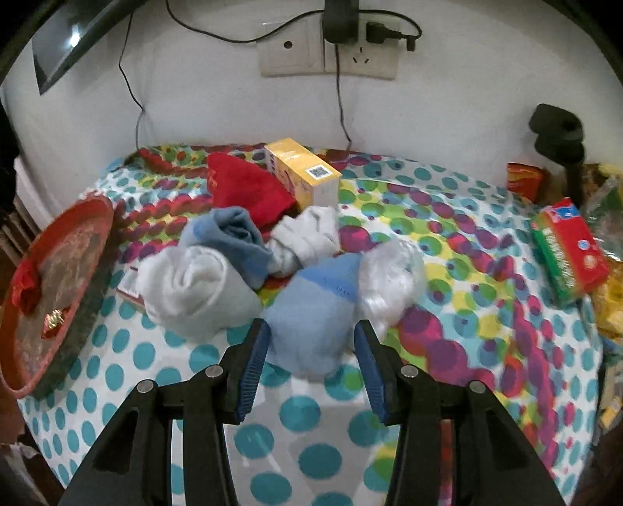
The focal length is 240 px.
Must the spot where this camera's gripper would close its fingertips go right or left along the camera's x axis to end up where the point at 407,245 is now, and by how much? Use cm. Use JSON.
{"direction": "right", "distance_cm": 6.5}

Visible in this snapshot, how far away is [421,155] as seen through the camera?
27.9 centimetres

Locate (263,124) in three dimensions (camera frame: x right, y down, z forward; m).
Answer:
(-0.069, -0.204, 0.304)

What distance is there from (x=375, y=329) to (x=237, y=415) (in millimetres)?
90

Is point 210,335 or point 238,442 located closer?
point 238,442

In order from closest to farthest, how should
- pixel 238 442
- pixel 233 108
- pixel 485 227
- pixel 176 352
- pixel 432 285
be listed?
pixel 238 442 < pixel 176 352 < pixel 432 285 < pixel 485 227 < pixel 233 108

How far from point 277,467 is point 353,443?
1.86 inches

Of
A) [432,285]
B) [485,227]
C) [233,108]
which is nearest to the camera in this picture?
[432,285]

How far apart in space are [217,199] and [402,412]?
21.2cm

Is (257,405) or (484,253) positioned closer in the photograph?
(257,405)

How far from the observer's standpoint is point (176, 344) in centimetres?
15.5

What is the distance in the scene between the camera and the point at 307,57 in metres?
0.208

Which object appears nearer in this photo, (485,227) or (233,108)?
(485,227)

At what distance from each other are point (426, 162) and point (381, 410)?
0.319m

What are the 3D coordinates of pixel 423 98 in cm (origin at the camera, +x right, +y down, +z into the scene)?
(13.8, -20.3, 21.8)

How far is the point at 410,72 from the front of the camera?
0.644 ft

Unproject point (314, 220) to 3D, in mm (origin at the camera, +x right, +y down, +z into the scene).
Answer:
(3, -33, 179)

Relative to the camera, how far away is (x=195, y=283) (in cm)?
11.2

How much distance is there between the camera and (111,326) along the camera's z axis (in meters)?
0.162

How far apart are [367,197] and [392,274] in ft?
0.421

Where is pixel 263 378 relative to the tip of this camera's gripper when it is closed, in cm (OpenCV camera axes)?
(-3.1, 3.7, 1.1)

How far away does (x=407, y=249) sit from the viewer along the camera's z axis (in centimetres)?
15.1

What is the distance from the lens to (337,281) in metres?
0.114

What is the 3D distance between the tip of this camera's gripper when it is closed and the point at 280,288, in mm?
60

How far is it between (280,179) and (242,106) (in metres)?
0.174

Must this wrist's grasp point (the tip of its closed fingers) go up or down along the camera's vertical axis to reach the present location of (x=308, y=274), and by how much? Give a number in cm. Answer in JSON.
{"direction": "up", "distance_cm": 3.1}

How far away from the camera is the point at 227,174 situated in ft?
0.658
